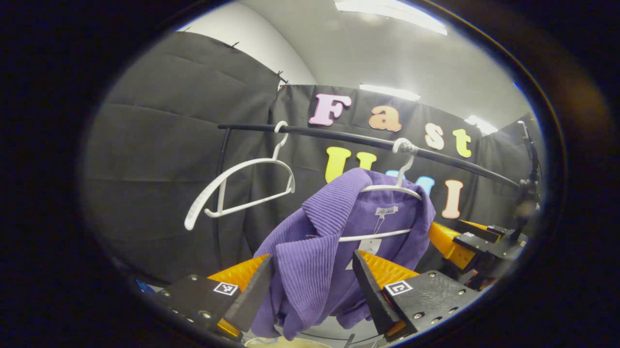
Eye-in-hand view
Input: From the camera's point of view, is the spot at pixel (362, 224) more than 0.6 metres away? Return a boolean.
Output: false
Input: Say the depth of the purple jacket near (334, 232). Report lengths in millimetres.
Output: 141 millimetres
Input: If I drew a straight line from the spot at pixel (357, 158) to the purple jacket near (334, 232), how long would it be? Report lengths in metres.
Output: 0.986 metres
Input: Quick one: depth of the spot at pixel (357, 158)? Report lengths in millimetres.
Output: 1052 millimetres
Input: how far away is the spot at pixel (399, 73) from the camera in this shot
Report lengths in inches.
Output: 77.3 inches
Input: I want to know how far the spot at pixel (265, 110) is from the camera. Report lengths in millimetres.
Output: 1200 millimetres
